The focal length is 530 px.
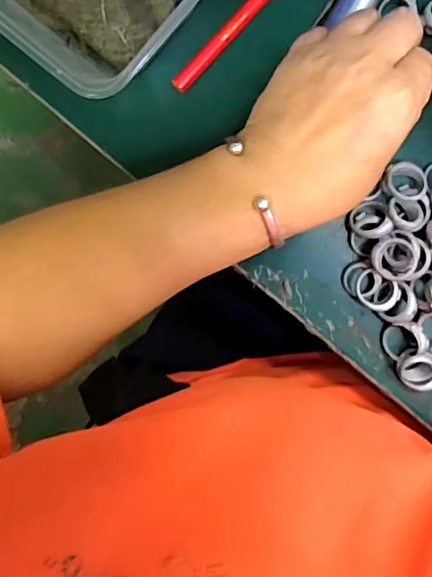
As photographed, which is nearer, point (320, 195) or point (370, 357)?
point (320, 195)

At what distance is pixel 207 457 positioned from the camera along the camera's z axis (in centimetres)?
18.3

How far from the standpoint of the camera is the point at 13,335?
9.08 inches

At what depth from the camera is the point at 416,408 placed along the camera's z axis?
1.016 ft

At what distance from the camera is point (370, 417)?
9.52 inches

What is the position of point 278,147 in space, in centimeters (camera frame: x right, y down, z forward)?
(2.8, -6.4, 23.0)

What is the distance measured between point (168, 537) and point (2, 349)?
113mm

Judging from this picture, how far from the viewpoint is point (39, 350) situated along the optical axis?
0.24 meters

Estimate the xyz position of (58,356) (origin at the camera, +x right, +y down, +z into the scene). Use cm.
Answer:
(-6.9, 2.9, 24.6)

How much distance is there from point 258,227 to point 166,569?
138 mm

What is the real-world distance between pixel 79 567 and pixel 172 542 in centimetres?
2.5

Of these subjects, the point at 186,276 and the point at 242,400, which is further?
the point at 186,276

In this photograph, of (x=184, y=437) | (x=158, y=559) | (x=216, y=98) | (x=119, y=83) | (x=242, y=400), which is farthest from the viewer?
(x=216, y=98)

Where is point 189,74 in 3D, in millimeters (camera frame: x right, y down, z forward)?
(-15, -121, 287)

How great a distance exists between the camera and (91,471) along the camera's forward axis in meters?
0.17

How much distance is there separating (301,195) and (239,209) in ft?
0.10

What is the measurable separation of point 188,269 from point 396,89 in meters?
0.12

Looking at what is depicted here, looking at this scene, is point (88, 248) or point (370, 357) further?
point (370, 357)

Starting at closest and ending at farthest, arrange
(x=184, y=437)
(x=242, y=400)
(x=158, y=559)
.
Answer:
(x=158, y=559), (x=184, y=437), (x=242, y=400)

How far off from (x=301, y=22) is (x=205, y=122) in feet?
0.27

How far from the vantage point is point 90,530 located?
0.15 m

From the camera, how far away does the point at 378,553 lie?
0.593 feet

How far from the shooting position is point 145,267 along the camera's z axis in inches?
9.57
